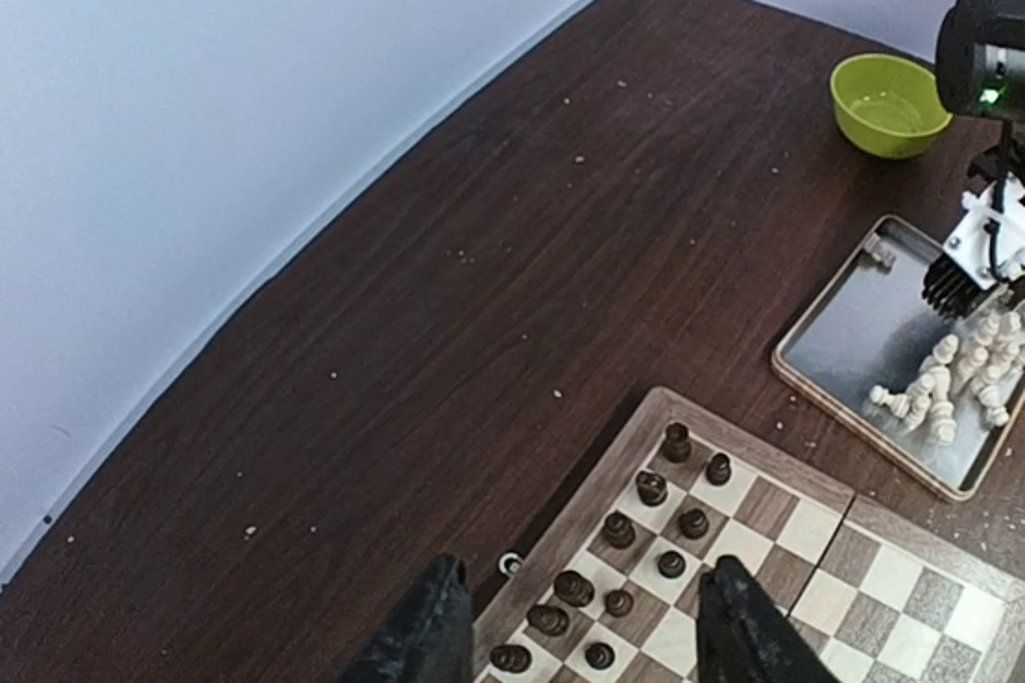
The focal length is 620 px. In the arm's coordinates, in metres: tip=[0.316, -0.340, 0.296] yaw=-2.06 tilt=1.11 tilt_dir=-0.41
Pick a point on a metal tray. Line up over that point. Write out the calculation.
Metal tray: pixel (867, 333)
Spot straight below the gripper: (658, 653)
Offset right in the picture ≈ 0.162 m
Offset up in the picture ≈ 0.203 m
Picture right, in the arm's axes = (cos(yaw), sin(yaw)) = (cos(-2.06), sin(-2.06)) = (-0.470, -0.883)
Picture up, in the arm's axes = (-sin(yaw), cos(yaw)) = (0.883, -0.470)
Move = offset right * picture right + offset up * picture up = 0.162 * (-0.470, -0.883) + 0.203 * (0.883, -0.470) = (0.103, -0.238) m
Target = tip + move = (0.316, -0.340) + (0.103, -0.238) = (0.419, -0.578) m
Distance to move = sqrt(0.103^2 + (-0.238)^2) = 0.259 m
Lined up to begin with (within 0.02 m)? 0.259 >= 0.02, so no
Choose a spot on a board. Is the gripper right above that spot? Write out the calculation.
Board: pixel (891, 604)
Spot straight below the gripper: (658, 653)
Offset right in the picture ≈ 0.133 m
Offset up in the picture ≈ 0.012 m
Picture right, in the arm's axes = (cos(yaw), sin(yaw)) = (cos(-2.06), sin(-2.06)) = (-0.470, -0.883)
Picture up, in the arm's axes = (-sin(yaw), cos(yaw)) = (0.883, -0.470)
Move = offset right * picture right + offset up * picture up = 0.133 * (-0.470, -0.883) + 0.012 * (0.883, -0.470) = (-0.052, -0.123) m
Target = tip + move = (0.316, -0.340) + (-0.052, -0.123) = (0.264, -0.463) m
Distance to move = sqrt((-0.052)^2 + (-0.123)^2) = 0.134 m
Lined up (within 0.02 m)? 0.134 >= 0.02, so no
